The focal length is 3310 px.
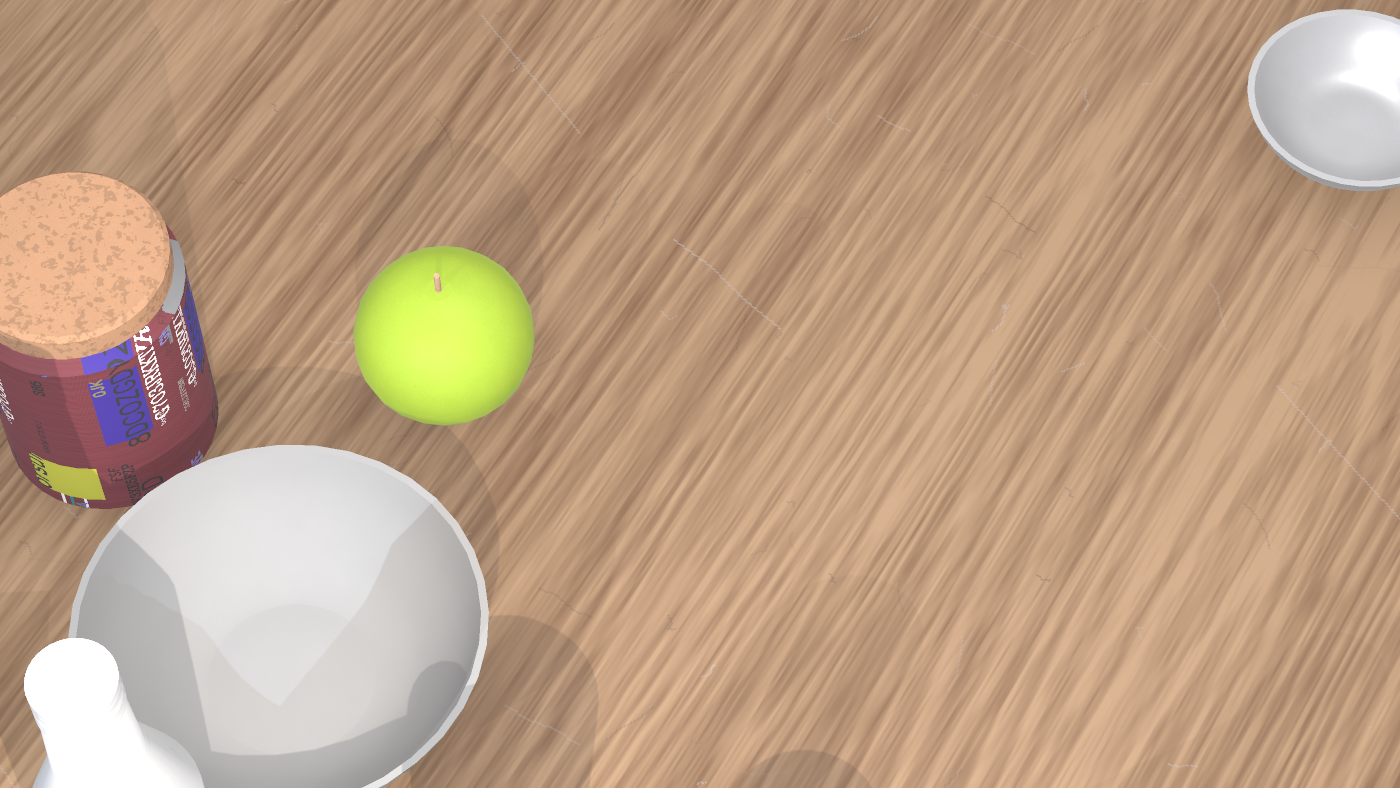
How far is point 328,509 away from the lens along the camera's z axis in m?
1.320

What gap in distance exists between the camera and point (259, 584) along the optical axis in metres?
1.326

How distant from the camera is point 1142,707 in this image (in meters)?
1.302

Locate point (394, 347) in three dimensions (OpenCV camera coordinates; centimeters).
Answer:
(-12.2, -1.9, 132.3)

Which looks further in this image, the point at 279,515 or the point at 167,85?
the point at 167,85

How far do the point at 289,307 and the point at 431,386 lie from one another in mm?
108

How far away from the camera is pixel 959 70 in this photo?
4.815ft

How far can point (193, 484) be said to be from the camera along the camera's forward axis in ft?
4.281

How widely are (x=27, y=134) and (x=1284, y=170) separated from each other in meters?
0.550

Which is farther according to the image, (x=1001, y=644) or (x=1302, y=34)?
(x=1302, y=34)

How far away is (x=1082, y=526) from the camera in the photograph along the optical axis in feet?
4.414

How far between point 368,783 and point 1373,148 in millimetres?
524

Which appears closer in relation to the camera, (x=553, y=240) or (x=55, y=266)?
(x=55, y=266)

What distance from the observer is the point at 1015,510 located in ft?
4.427

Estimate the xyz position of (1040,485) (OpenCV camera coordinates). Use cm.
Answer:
(14.0, 3.7, 135.5)

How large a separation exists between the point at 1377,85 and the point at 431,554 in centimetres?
47.5

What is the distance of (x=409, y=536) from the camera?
1.310 metres
